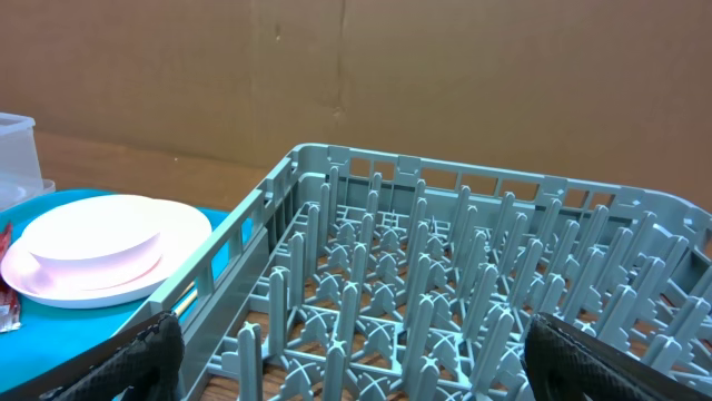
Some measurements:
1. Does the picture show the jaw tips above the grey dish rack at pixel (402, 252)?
no
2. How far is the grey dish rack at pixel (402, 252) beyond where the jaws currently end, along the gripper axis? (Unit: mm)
290
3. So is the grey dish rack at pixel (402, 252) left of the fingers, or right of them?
right
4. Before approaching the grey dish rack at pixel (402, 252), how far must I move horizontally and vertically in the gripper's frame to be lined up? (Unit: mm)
right: 56, down: 163
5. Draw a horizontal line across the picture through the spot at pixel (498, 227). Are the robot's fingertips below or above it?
below
